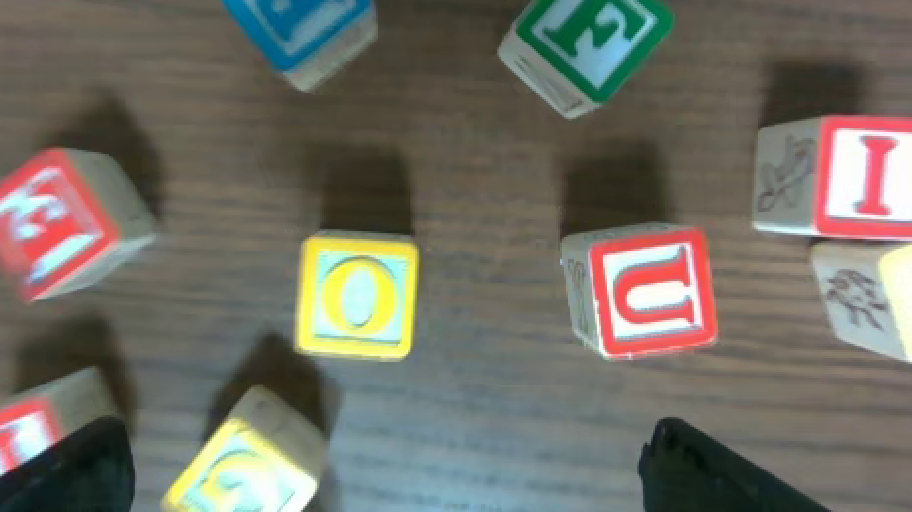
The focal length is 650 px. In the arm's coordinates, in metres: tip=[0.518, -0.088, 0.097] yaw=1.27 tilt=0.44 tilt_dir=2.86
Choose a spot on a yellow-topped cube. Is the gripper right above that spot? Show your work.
Yellow-topped cube: at (359, 265)
Spot straight below the gripper: (380, 356)
Offset right in the picture ≈ -0.005 m
Offset up in the picture ≈ 0.024 m
Picture right, in the arm's axes = (cos(yaw), sin(yaw)) = (cos(1.27), sin(1.27)) = (0.296, 0.955)
Picture up, in the arm's axes = (-sin(yaw), cos(yaw)) = (-0.955, 0.296)
Move = offset right · picture right + offset up · picture up = -0.005 · (0.296, 0.955) + 0.024 · (-0.955, 0.296) = (-0.024, 0.002) m
New position = tip + move = (0.518, -0.088) + (-0.024, 0.002) = (0.494, -0.086) m
Distance to move = √((-0.024)² + 0.002²) = 0.024 m
Lined up (within 0.02 m)? 0.024 ≥ 0.02, so no
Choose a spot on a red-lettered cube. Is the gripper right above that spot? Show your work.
Red-lettered cube: at (64, 220)
Spot straight below the gripper: (380, 356)
Offset right in the picture ≈ -0.082 m
Offset up in the picture ≈ 0.034 m
Picture right, in the arm's axes = (cos(yaw), sin(yaw)) = (cos(1.27), sin(1.27)) = (0.296, 0.955)
Picture up, in the arm's axes = (-sin(yaw), cos(yaw)) = (-0.955, 0.296)
Move = offset right · picture right + offset up · picture up = -0.082 · (0.296, 0.955) + 0.034 · (-0.955, 0.296) = (-0.057, -0.068) m
New position = tip + move = (0.518, -0.088) + (-0.057, -0.068) = (0.461, -0.156) m
Distance to move = √((-0.057)² + (-0.068)²) = 0.089 m
Lined up (within 0.02 m)? 0.089 ≥ 0.02, so no
